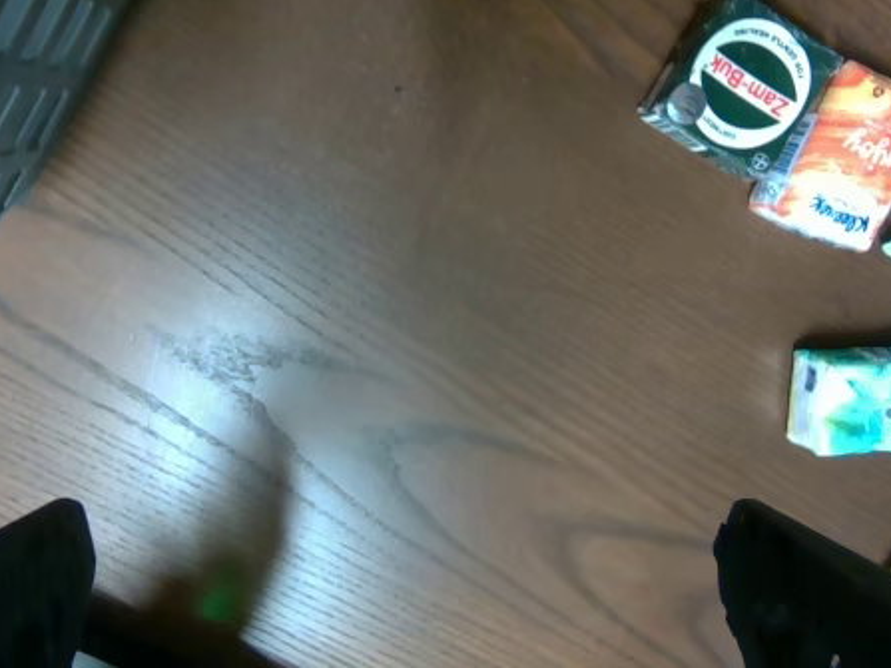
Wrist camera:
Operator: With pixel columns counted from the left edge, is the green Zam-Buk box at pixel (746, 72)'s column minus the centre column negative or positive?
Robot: Positive
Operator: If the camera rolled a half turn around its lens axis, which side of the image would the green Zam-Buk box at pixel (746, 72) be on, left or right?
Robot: Left
